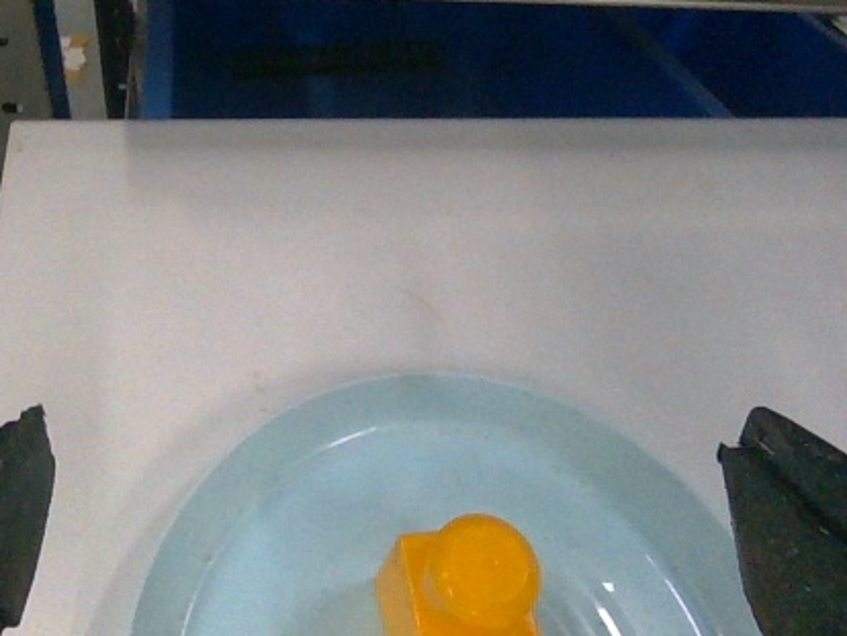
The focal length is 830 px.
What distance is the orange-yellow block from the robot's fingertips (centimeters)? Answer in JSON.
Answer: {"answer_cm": 10.2}
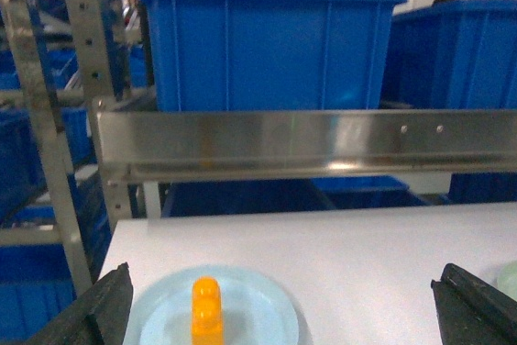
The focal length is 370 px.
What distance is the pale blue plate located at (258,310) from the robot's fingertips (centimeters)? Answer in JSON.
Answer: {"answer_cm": 34.2}
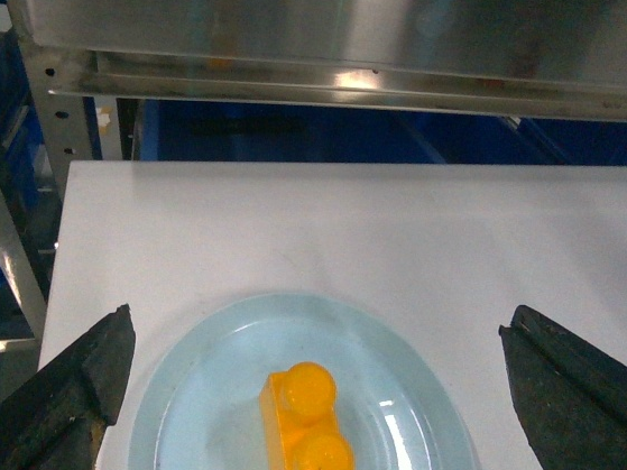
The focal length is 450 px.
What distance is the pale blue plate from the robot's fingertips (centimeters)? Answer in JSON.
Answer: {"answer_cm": 17.6}
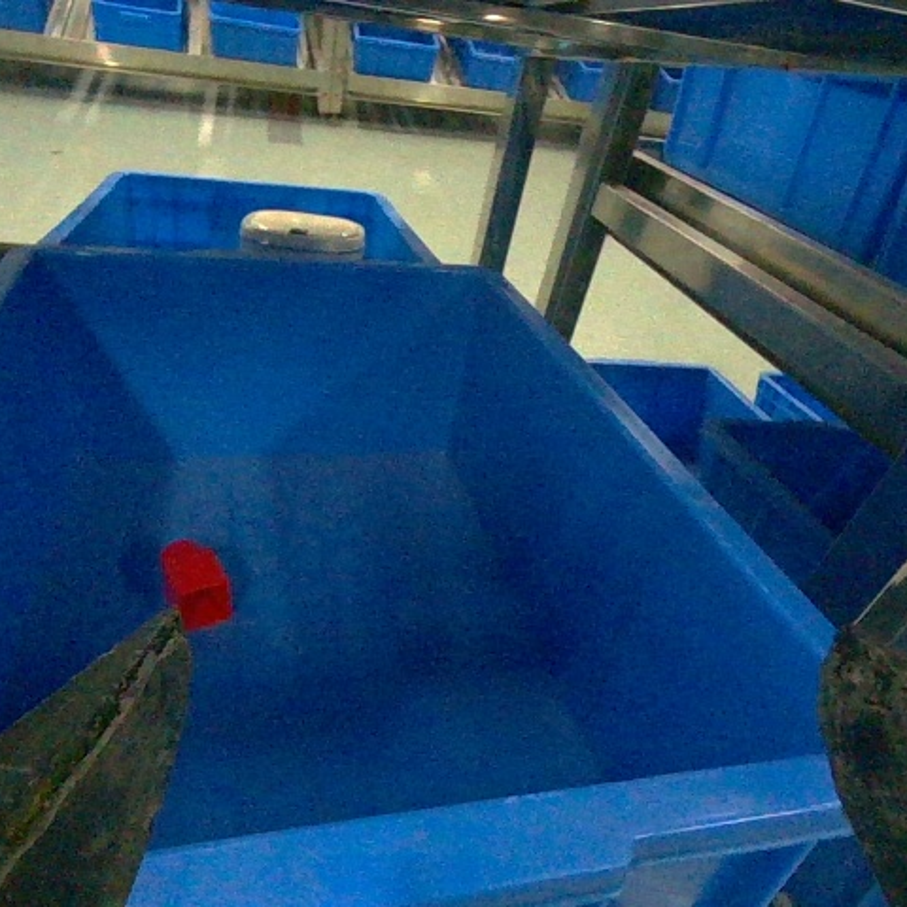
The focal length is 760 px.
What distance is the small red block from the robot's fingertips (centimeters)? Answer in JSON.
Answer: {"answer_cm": 38.9}
